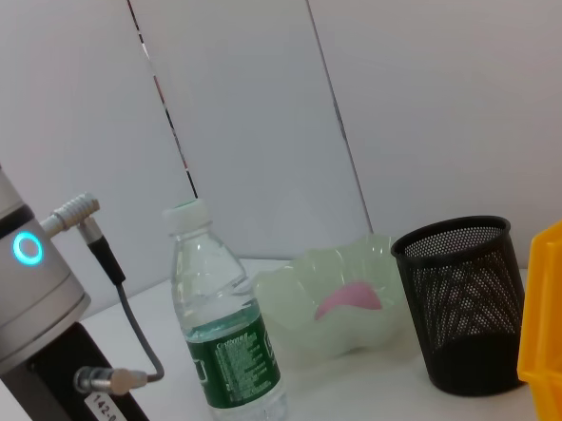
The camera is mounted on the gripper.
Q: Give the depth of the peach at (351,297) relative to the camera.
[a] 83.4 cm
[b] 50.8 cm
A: b
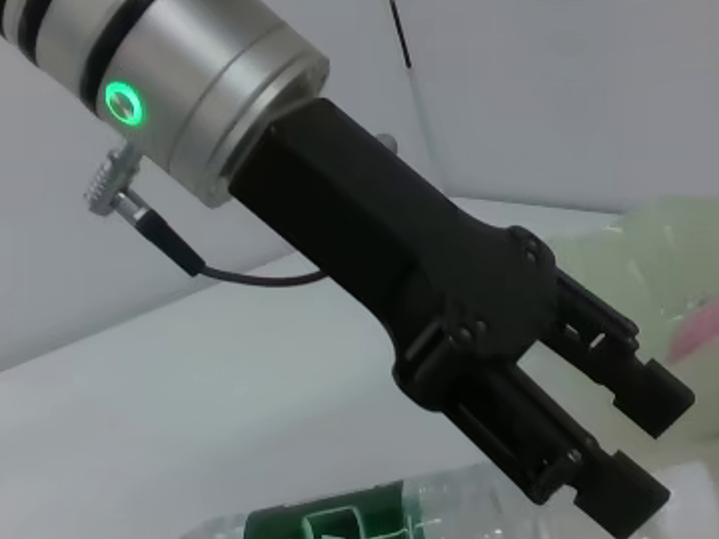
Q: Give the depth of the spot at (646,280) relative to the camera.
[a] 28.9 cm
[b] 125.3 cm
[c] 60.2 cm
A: c
